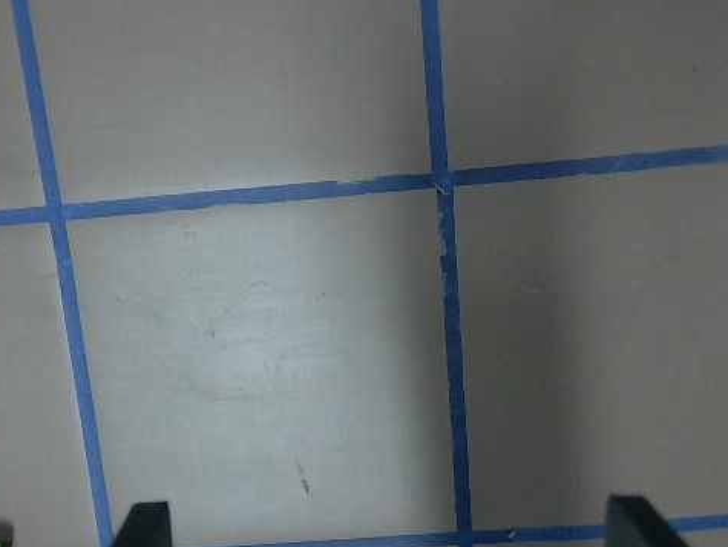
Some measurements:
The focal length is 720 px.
[request] From the camera, how far is pixel (49, 256)? (Unit: inches) No need to be exact.
[reply] Estimated at 18 inches.
[request] Next, the distance between pixel (505, 97) and pixel (49, 256). (Unit: inches) No need to be exact.
[reply] Straight line: 12 inches.
[request] What's the camera's distance to pixel (127, 451)? (Unit: inches) No need to be exact.
[reply] About 19 inches from the camera.
